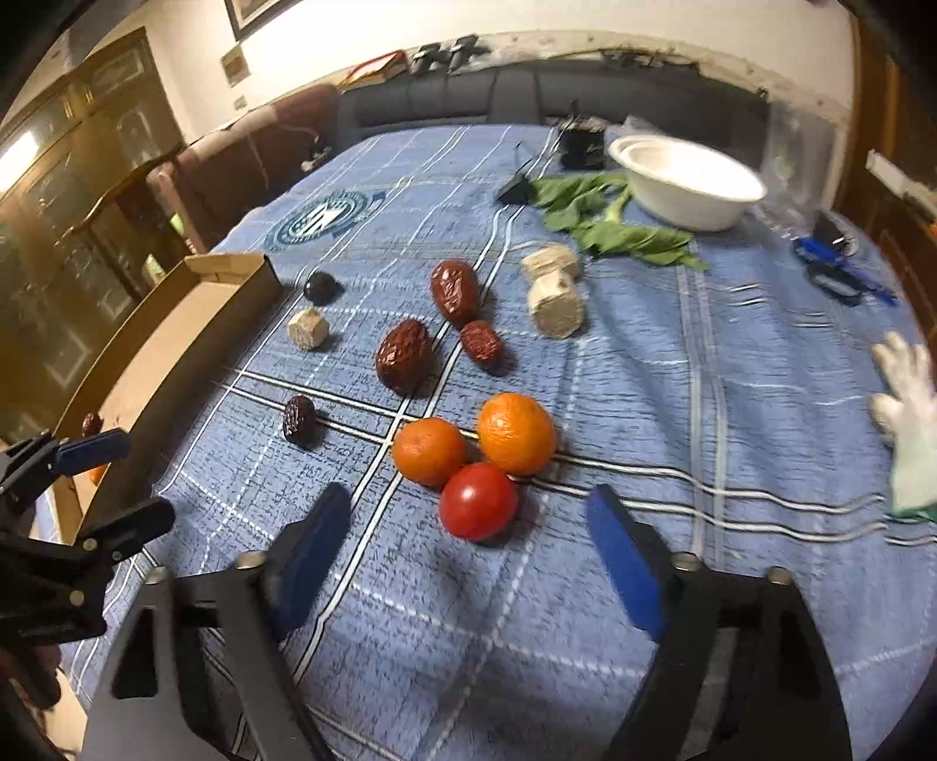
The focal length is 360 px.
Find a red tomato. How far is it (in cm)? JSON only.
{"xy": [479, 501], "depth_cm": 12.5}
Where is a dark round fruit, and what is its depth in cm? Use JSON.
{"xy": [321, 287], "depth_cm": 24.5}
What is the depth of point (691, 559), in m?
0.068
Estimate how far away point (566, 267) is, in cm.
20.2
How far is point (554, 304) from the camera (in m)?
0.178
